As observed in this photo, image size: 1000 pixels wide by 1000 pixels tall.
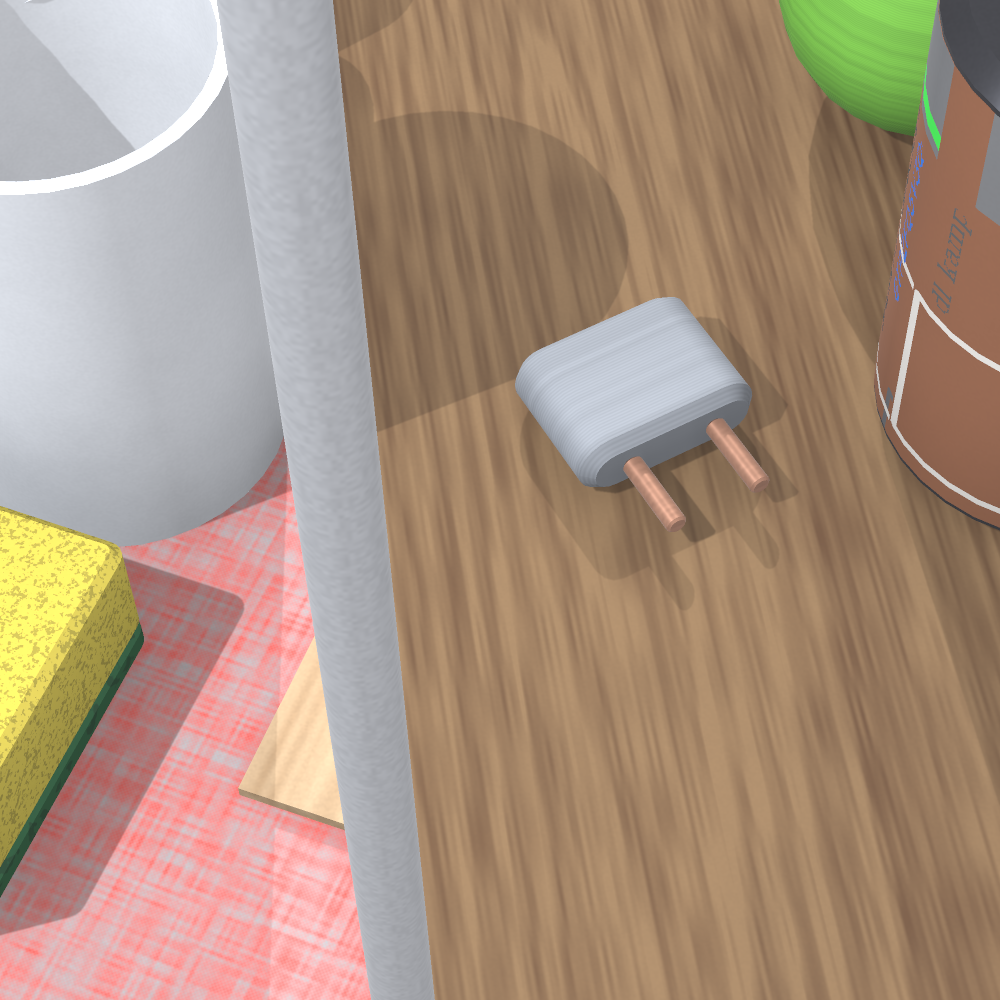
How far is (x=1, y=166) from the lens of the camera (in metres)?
0.473

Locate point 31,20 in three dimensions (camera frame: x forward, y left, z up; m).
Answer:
(0.449, 0.088, 0.090)

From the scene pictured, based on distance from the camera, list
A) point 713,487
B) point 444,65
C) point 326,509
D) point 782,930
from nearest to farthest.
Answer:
point 326,509 < point 782,930 < point 713,487 < point 444,65

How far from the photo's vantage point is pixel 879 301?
19.69 inches

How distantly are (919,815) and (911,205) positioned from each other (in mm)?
110

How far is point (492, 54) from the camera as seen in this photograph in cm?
54.5

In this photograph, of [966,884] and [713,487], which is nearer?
[966,884]

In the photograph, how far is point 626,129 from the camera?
531 mm

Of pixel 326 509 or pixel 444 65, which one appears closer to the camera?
pixel 326 509

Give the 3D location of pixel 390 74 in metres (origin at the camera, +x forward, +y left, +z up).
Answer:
(0.542, 0.025, 0.097)

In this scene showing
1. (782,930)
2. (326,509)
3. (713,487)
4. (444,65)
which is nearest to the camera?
(326,509)

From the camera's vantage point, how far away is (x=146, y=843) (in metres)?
0.439

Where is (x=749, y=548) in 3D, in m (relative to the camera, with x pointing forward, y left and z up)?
(0.464, -0.049, -0.009)

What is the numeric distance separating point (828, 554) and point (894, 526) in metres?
0.015

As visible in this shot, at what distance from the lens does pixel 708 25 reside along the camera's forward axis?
54.9 cm

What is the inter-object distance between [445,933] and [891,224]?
0.190 meters

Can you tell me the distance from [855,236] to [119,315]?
6.70 inches

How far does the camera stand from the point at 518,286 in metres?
0.504

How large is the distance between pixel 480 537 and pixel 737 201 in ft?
0.341

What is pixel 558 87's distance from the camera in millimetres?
539

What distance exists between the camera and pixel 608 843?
1.403 feet

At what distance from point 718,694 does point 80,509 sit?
13.0 cm
